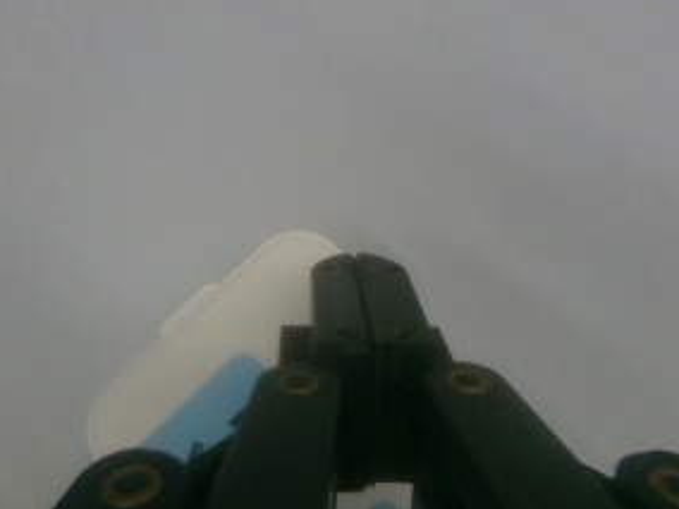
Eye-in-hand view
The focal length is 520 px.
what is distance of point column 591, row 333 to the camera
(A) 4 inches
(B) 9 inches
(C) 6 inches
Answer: (C)
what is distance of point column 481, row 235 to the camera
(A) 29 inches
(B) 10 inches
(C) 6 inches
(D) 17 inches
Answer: (C)
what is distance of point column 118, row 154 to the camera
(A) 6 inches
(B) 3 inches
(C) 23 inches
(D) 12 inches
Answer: (A)
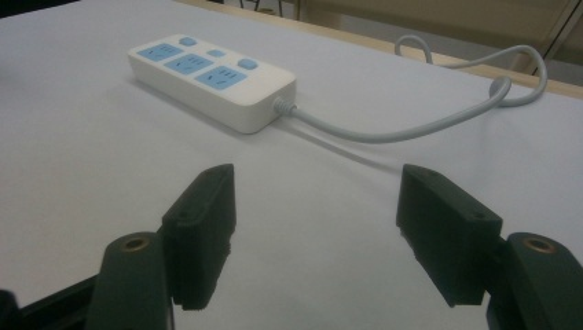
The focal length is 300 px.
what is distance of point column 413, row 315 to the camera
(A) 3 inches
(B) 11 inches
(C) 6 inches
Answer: (C)
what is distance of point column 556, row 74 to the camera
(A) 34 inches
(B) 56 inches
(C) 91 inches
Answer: (B)
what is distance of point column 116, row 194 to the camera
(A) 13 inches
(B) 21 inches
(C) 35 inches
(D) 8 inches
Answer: (D)
